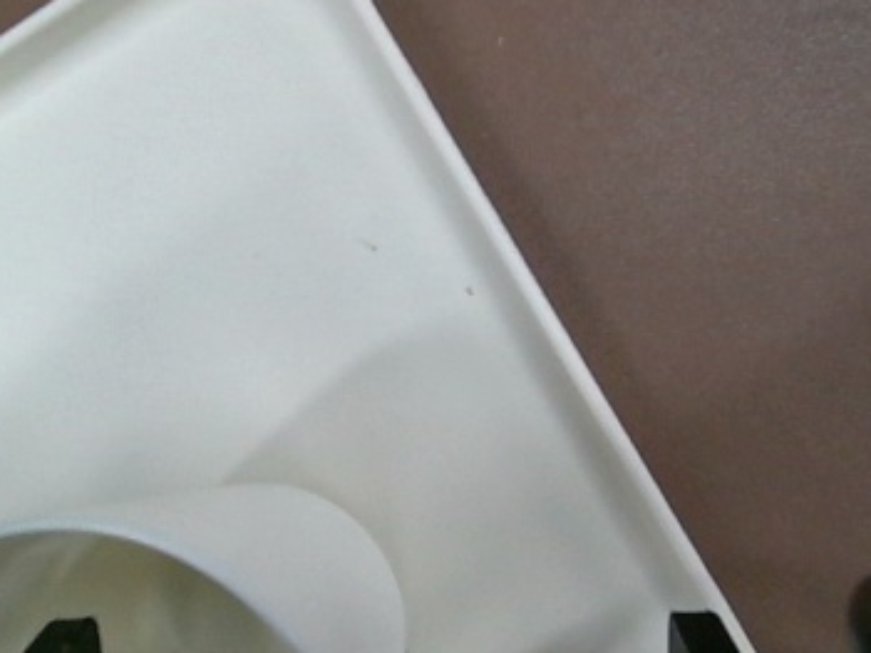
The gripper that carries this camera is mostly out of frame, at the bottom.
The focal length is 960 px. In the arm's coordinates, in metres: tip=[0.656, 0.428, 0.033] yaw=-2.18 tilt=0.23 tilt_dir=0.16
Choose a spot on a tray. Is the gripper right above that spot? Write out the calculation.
Tray: at (179, 239)
Going straight down, the gripper lands at: (384, 629)
Gap right in the image: about -0.050 m
Gap up in the image: about 0.071 m
Image right, in the arm's axes = (cos(yaw), sin(yaw)) = (cos(-2.18), sin(-2.18)) = (-0.572, -0.820)
Image up, in the arm's axes = (-sin(yaw), cos(yaw)) = (0.820, -0.572)
Move = gap right * image right + gap up * image up = -0.050 * (-0.572, -0.820) + 0.071 * (0.820, -0.572) = (0.087, 0.000) m
New position = tip + move = (0.656, 0.428) + (0.087, 0.000) = (0.743, 0.428) m
Length of the move = sqrt(0.087^2 + 0.000^2) = 0.087 m
Lined up (within 0.02 m)? 0.087 >= 0.02, so no
